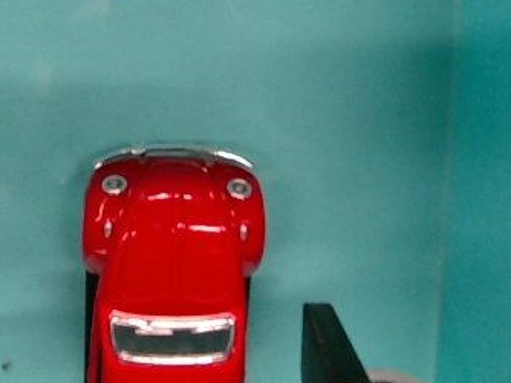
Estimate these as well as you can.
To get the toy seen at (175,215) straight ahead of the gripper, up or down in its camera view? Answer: Up
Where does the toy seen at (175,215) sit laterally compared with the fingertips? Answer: Right: 0.006 m
